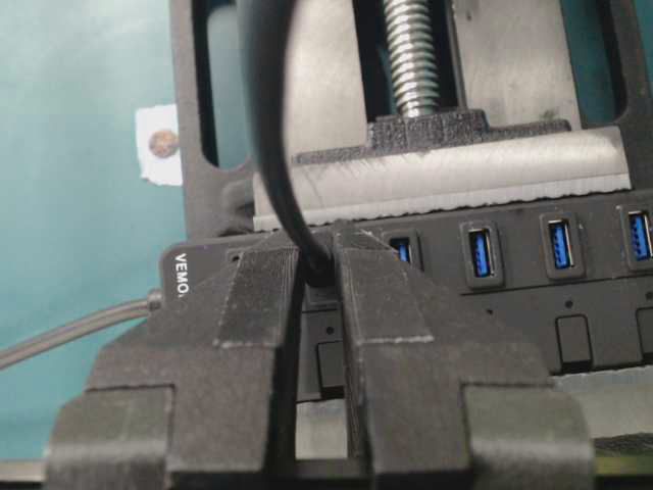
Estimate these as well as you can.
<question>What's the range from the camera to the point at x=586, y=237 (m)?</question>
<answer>About 0.173m</answer>
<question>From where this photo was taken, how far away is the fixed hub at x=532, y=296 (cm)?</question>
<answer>About 17.2cm</answer>
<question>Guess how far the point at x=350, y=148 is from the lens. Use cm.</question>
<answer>About 18.7cm</answer>
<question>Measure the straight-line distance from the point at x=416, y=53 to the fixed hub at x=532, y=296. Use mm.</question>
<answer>About 78mm</answer>
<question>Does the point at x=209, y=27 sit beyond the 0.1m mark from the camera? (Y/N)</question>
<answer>Y</answer>
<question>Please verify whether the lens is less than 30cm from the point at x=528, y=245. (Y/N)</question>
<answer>Y</answer>
